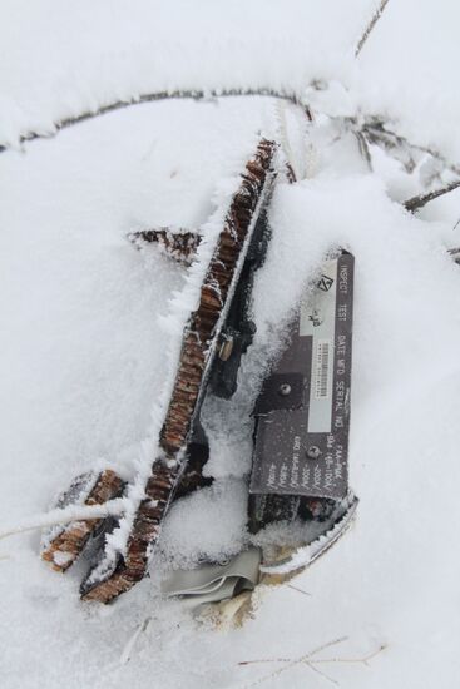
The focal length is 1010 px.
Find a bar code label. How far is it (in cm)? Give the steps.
Position in the image: (322, 368)
Endpoints: (321, 398), (325, 340)
Size in pixels = √((325 - 321)² + (398 - 340)²) = 58 px
Physical size ≈ 4.4 cm
Depth = focal length × physical size / size in pixels = 1010 × 4.4 / 58 = 76.6 cm
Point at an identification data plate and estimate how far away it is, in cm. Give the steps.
Position in the image: (310, 395)
Endpoints: (292, 492), (342, 252)
Size in pixels = √((342 - 292)² + (492 - 252)²) = 245 px
Physical size ≈ 18.0 cm
Depth = focal length × physical size / size in pixels = 1010 × 18.0 / 245 = 74.2 cm
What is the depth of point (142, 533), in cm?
66.1
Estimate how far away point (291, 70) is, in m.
0.686
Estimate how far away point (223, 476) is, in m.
0.760
